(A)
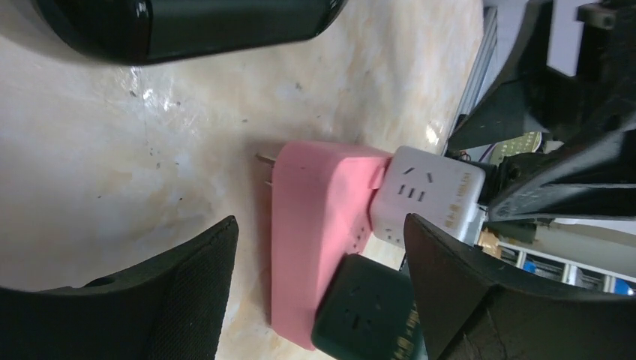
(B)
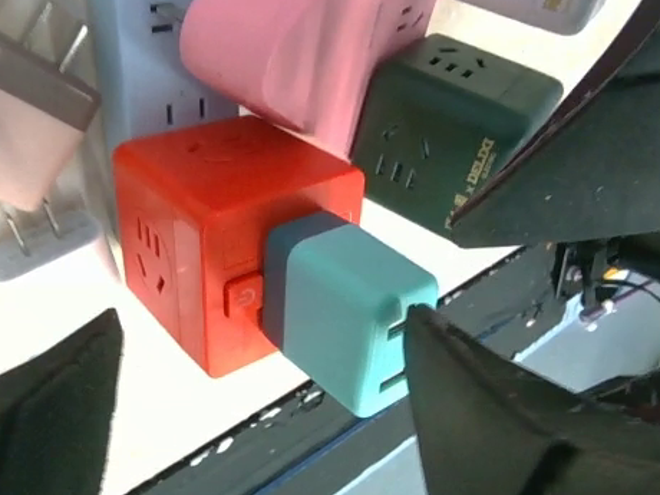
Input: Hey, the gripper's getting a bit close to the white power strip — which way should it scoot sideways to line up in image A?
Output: Right.
